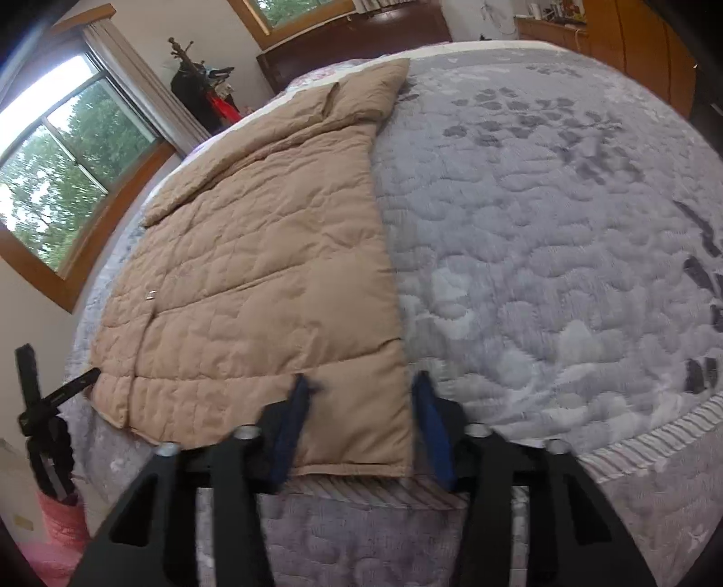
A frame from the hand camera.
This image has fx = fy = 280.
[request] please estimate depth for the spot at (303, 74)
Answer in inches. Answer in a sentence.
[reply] From the lens, the spot at (303, 74) is about 76.9 inches away.
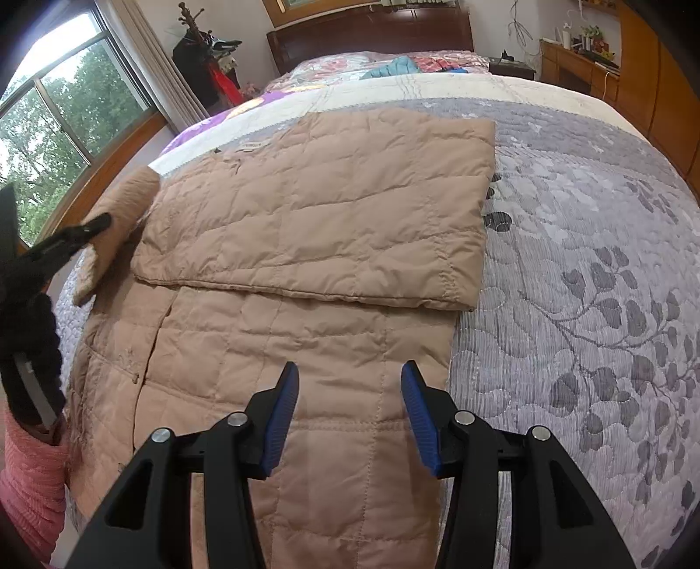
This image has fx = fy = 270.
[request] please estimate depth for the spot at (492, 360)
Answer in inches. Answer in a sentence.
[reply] From the lens, the spot at (492, 360) is about 5.4 inches away.
